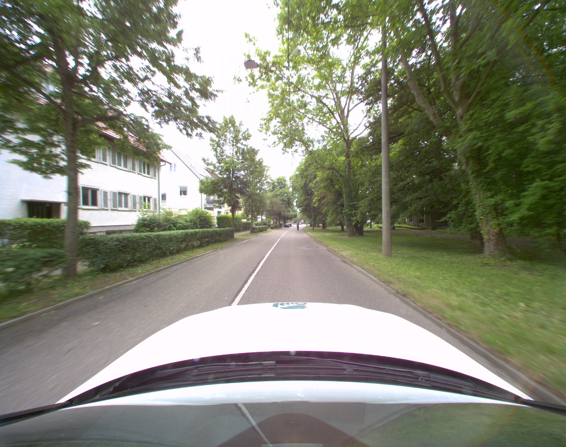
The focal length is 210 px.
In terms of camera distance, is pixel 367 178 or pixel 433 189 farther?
pixel 367 178

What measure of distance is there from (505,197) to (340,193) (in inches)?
618

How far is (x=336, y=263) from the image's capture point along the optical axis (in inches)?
310

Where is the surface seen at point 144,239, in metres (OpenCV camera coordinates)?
(-4.98, 0.59, 7.37)

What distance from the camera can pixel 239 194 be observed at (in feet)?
62.7

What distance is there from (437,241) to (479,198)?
845 centimetres

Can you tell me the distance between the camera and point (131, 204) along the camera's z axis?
15424 mm

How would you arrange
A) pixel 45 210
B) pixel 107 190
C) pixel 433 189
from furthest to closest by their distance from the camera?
1. pixel 107 190
2. pixel 45 210
3. pixel 433 189

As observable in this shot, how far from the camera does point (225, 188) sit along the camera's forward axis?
65.1ft

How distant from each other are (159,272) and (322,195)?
16891 mm

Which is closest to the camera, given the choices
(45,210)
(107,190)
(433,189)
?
(433,189)

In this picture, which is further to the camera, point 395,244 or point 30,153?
point 395,244

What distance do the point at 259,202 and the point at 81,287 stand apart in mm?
24966

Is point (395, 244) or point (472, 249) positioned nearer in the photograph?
point (472, 249)

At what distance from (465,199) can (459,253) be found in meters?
2.75

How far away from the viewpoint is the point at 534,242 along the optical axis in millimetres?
7290

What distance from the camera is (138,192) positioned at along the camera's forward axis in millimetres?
16175

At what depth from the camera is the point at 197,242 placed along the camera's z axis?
38.9 feet

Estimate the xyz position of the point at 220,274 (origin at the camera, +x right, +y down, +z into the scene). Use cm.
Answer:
(-203, 157, 647)

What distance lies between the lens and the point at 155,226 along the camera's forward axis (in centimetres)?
1323

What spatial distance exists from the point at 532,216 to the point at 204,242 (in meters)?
14.5

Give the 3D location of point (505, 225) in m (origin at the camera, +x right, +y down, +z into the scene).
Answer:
(7.28, 0.12, 7.04)

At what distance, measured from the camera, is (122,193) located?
48.2 ft
